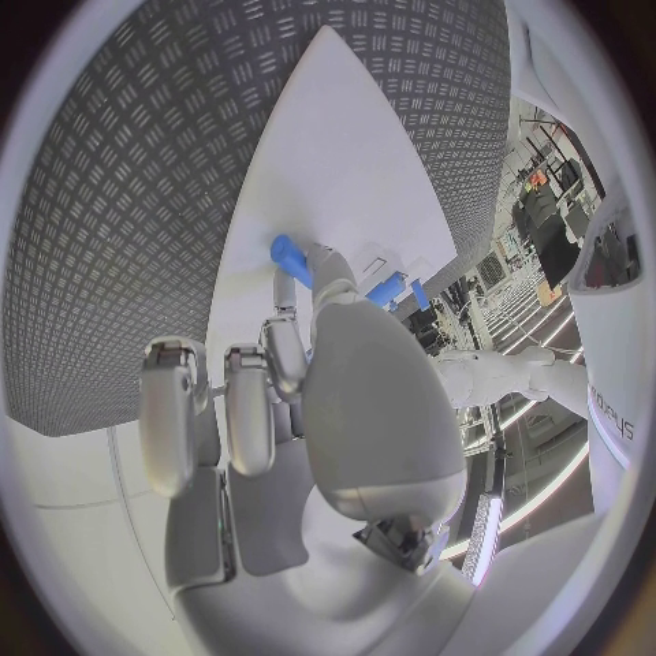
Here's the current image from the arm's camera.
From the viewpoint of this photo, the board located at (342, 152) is 0.075 metres away.
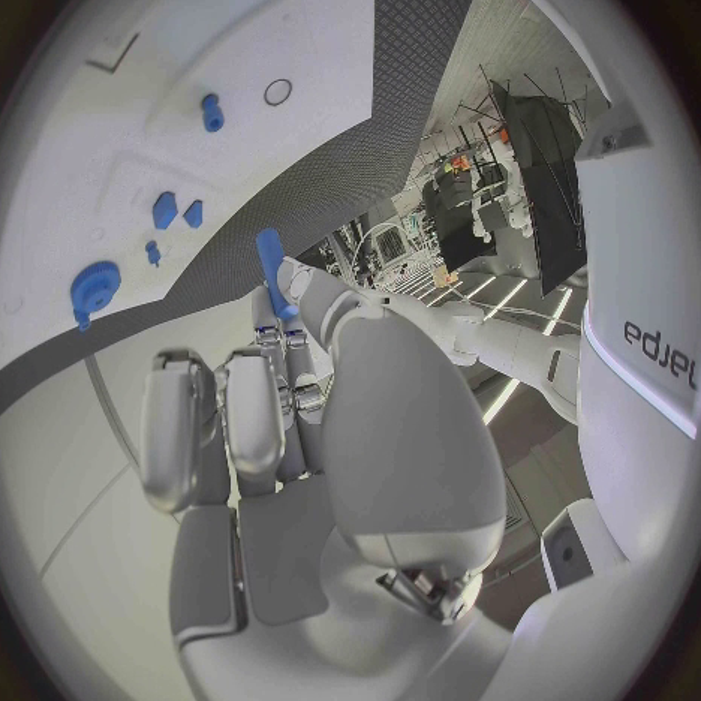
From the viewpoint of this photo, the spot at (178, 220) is 0.149 metres away.
